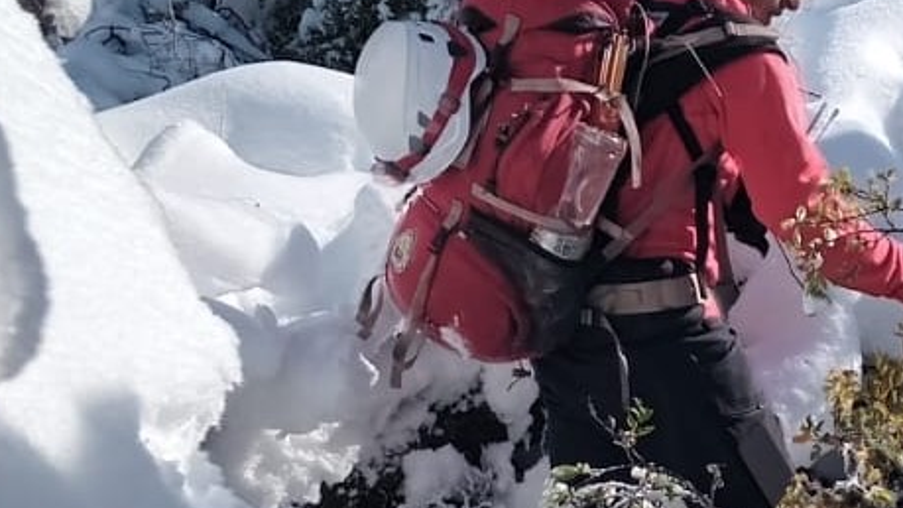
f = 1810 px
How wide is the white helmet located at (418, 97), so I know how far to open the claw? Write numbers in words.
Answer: twenty-four centimetres
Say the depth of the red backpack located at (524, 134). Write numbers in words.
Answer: two hundred seventy-seven centimetres
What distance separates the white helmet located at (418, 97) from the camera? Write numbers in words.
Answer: two hundred seventy-four centimetres
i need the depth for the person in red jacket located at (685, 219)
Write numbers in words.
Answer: two hundred ninety-four centimetres
